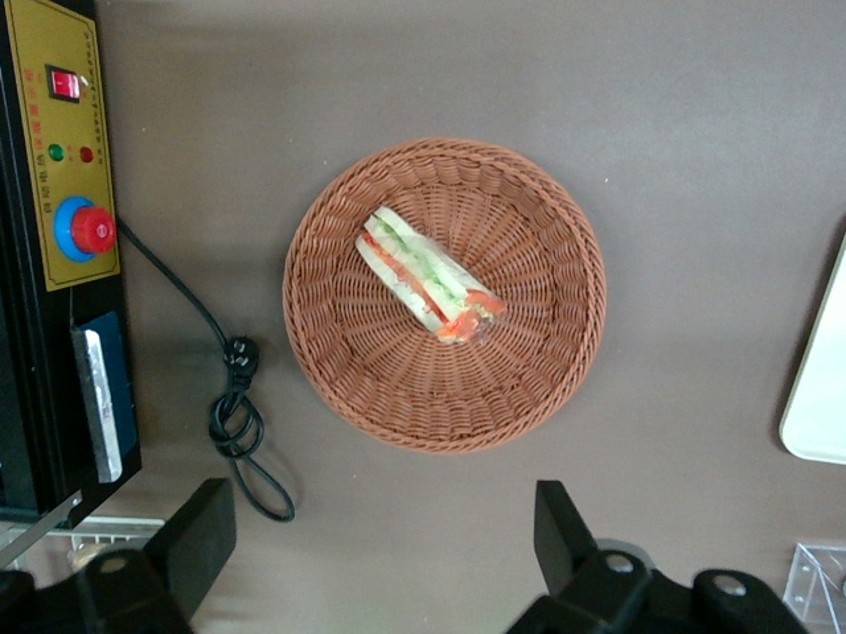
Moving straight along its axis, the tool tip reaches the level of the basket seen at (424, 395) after 36.4 cm.
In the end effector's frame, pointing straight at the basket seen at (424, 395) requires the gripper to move down.
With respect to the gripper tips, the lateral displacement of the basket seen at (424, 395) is 1.2 cm to the right.
